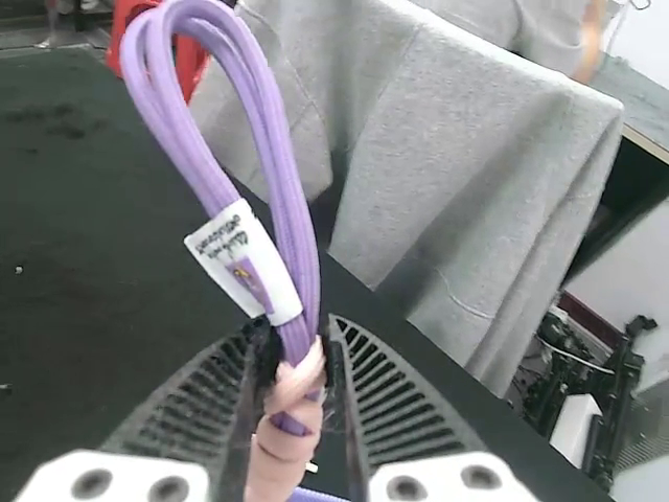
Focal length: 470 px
1. Estimate the distance between the camera and point column 319, row 133. Use millimeters.
Roughly 607mm.
2. Please verify whether the lens is less than 3000mm from point column 564, row 381. Yes or no?
Yes.
3. Judging from the image, how far is point column 564, row 381 from point column 319, row 133 in millimeters?
Just about 1046mm.
4. How far away from the viewer does point column 503, row 137 sit in millimeters?
The depth is 532mm.
